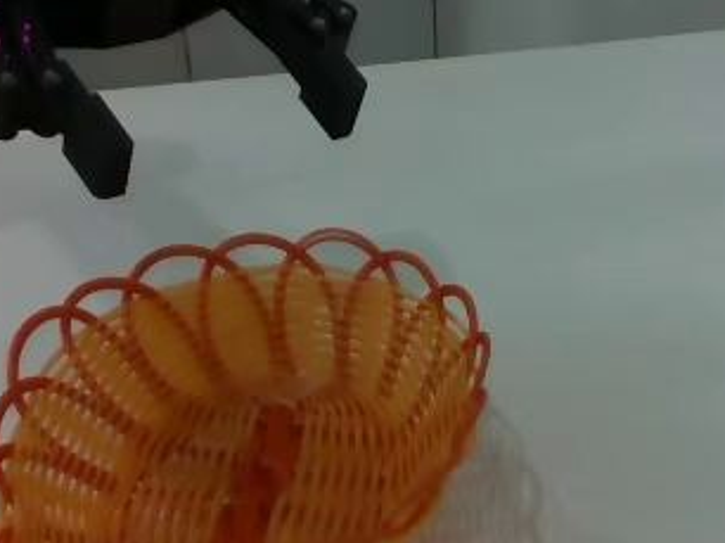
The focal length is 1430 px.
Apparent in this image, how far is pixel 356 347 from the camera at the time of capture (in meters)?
0.475

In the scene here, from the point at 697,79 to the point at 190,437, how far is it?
0.432 m

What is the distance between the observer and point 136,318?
0.464 meters

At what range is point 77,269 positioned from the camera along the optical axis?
0.596 m

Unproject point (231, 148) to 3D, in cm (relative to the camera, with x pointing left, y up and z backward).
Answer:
(6.3, 5.9, -70.7)

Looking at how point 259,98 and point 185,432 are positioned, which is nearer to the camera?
point 185,432

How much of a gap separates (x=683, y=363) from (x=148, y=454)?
0.651ft

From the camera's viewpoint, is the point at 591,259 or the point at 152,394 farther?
the point at 591,259

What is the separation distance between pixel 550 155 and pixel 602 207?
0.062 meters

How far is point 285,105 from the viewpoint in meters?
0.753

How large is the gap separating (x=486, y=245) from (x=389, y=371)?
6.12 inches

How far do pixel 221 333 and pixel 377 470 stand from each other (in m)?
0.075

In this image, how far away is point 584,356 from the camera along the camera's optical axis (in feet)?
1.730

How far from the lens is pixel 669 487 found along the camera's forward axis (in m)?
0.455

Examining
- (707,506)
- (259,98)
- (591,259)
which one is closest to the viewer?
(707,506)

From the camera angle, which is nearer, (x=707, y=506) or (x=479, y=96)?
(x=707, y=506)

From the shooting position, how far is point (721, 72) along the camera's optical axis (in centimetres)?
79.4

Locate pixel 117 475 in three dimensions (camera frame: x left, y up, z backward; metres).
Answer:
(0.073, -0.062, -0.441)

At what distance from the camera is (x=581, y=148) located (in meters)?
0.703

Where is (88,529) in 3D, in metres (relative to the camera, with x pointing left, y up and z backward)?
(0.078, -0.074, -0.419)

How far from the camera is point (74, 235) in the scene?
0.623 metres

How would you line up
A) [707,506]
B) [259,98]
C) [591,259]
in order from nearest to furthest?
1. [707,506]
2. [591,259]
3. [259,98]

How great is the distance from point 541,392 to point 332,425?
0.084 metres
